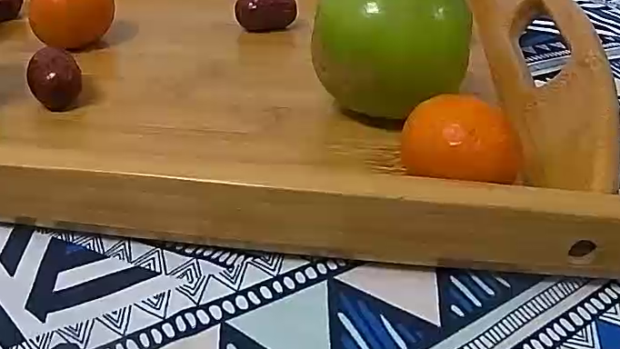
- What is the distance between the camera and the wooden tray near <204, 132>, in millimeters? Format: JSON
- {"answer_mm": 237}
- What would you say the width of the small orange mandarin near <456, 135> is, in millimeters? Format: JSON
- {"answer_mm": 33}
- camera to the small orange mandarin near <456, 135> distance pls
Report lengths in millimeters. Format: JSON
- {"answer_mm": 184}
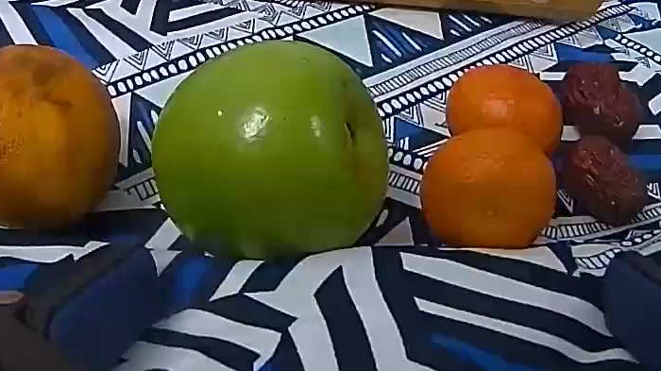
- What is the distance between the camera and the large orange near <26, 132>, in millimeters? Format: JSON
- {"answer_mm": 158}
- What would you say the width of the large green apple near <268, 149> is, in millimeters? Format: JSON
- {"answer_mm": 56}
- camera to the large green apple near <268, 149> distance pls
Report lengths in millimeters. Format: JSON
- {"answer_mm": 151}
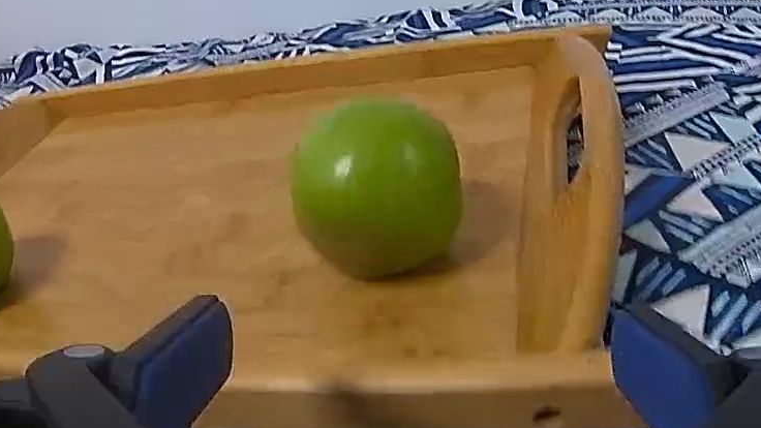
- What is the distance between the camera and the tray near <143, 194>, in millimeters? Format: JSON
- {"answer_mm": 347}
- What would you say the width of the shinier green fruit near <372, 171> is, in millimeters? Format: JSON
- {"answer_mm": 54}
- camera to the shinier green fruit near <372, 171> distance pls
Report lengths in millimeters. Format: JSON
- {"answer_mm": 235}
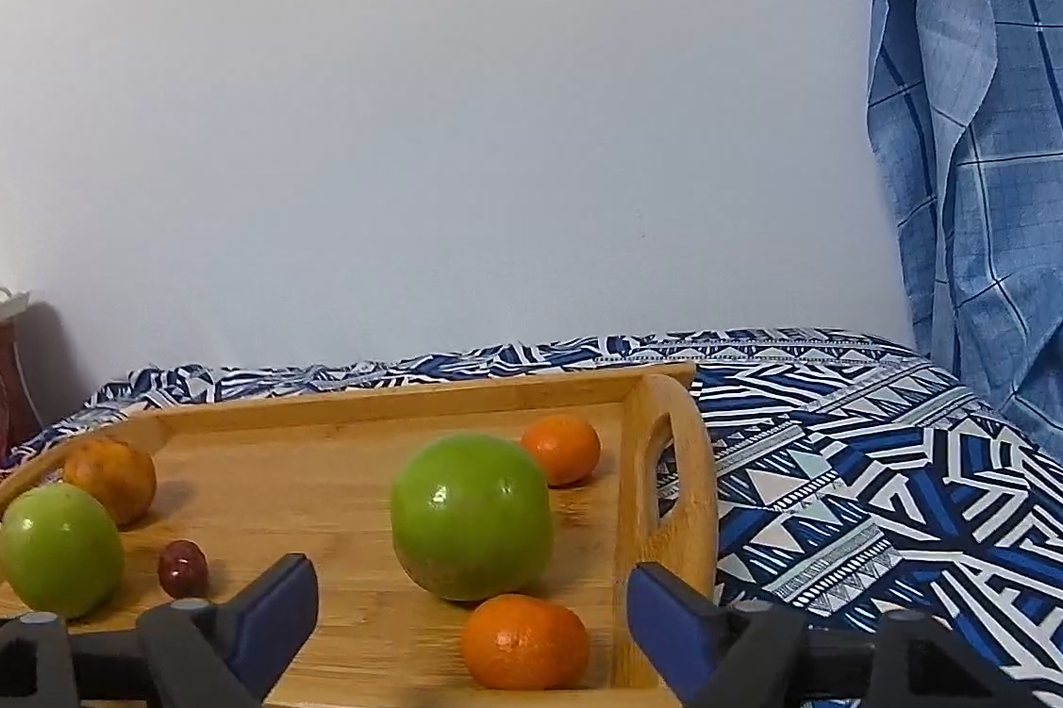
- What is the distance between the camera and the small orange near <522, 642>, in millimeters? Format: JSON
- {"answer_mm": 180}
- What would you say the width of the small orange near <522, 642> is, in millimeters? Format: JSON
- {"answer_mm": 36}
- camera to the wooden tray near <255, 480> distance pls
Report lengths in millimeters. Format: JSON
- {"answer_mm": 368}
